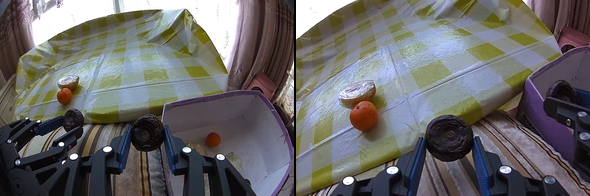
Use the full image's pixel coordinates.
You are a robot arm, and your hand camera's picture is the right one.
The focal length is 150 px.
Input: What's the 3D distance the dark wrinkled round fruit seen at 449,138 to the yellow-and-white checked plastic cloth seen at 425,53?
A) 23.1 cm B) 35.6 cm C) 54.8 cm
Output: A
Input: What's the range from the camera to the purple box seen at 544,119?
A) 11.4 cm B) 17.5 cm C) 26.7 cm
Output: B
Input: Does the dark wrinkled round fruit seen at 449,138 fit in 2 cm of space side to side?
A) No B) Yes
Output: A
